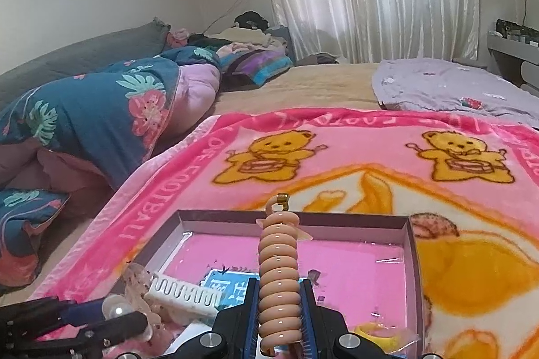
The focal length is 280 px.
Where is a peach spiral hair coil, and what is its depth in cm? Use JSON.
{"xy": [280, 298], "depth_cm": 10.6}
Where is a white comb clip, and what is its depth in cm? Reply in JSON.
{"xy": [188, 302], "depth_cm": 23.6}
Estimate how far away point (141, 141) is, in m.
0.538
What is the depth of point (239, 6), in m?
2.103
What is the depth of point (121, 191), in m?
0.500
